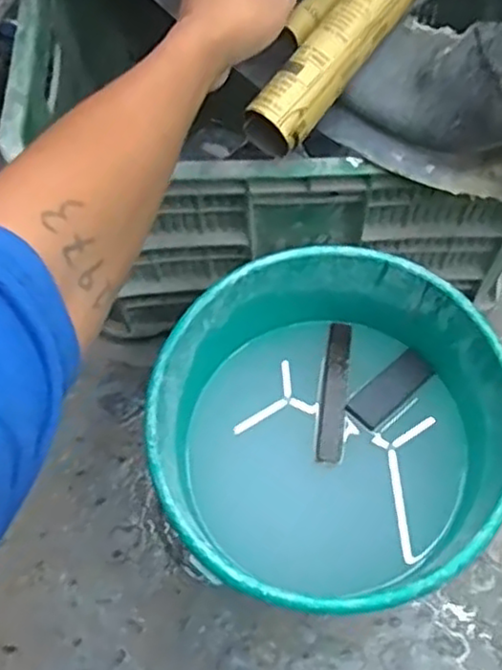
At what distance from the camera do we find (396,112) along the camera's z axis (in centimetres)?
53.0

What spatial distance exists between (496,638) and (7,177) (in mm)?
609

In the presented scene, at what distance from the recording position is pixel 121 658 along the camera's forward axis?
66.8 centimetres

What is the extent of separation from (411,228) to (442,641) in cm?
39.5

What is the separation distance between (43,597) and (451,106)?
57.9 centimetres

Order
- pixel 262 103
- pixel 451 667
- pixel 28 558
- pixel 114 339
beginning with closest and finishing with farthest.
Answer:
pixel 262 103 < pixel 451 667 < pixel 28 558 < pixel 114 339

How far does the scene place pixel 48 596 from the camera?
69.0 centimetres

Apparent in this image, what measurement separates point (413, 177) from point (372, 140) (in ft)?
0.150

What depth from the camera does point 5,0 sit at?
0.651 metres

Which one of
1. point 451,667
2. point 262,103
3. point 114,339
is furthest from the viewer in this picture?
point 114,339

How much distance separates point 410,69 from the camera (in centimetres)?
52.8

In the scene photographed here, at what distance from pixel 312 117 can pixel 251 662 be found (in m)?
0.496

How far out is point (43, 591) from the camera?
0.692 m

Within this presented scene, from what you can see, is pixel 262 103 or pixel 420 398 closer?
pixel 262 103

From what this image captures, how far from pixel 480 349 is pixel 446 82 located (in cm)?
20.6

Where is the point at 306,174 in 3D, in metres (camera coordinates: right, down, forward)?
(0.044, -0.128, 0.545)

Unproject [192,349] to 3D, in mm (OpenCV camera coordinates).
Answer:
(-46, 11, 554)

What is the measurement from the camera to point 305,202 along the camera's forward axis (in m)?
0.607

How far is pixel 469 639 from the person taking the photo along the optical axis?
65.6 cm

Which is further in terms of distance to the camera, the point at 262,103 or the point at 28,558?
the point at 28,558

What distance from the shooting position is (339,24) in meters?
0.513

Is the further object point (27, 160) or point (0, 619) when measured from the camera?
point (0, 619)

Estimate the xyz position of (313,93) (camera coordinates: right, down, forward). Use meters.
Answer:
(0.045, -0.176, 0.497)
